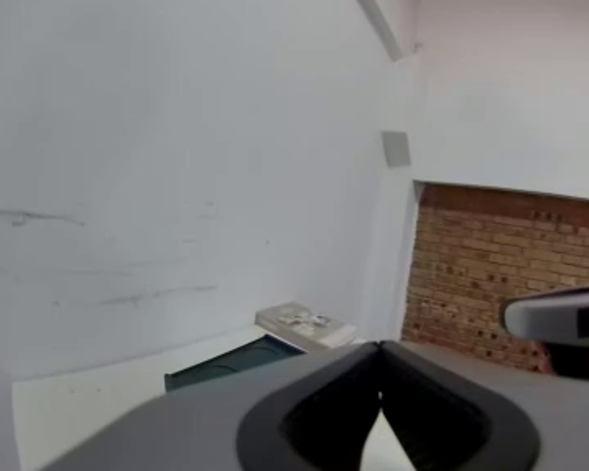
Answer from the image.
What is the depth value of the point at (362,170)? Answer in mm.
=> 1135 millimeters
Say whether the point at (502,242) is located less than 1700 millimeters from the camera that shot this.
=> yes
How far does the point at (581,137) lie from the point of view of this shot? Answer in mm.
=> 648 millimeters
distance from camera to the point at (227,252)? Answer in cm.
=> 66.8 centimeters
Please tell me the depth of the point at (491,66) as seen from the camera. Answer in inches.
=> 37.2 inches
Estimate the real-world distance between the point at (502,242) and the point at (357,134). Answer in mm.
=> 1021 millimeters
